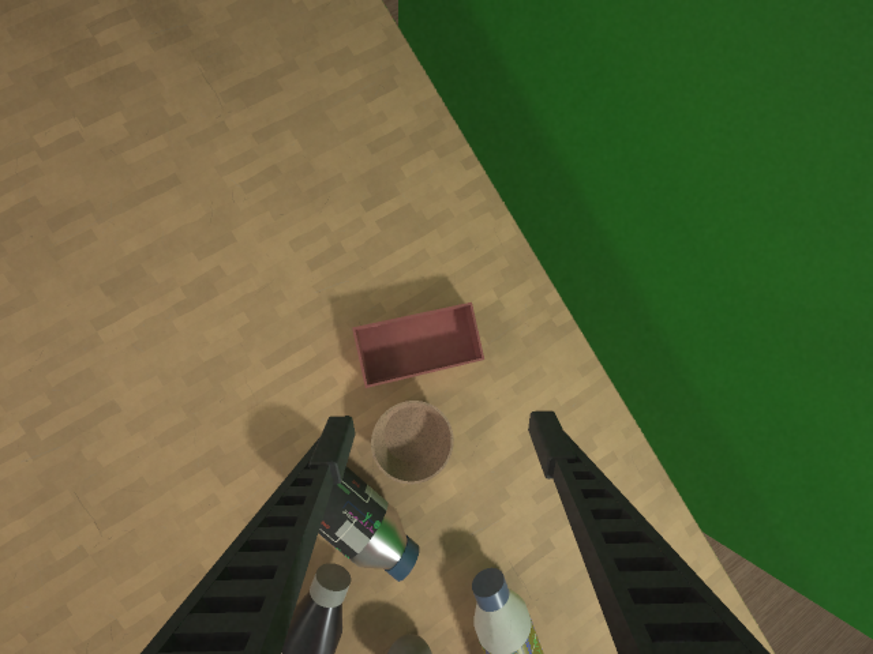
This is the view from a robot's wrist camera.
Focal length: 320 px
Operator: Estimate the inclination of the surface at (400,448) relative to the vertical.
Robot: 89°
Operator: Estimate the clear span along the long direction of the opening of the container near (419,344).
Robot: 10.3 centimetres
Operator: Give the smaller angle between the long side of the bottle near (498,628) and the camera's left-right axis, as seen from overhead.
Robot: 70°
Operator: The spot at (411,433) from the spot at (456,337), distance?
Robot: 9.9 centimetres
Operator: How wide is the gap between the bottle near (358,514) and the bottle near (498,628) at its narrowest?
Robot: 6.0 centimetres
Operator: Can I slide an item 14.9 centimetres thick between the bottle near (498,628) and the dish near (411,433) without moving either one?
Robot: no
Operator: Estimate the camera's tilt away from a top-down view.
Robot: 7°
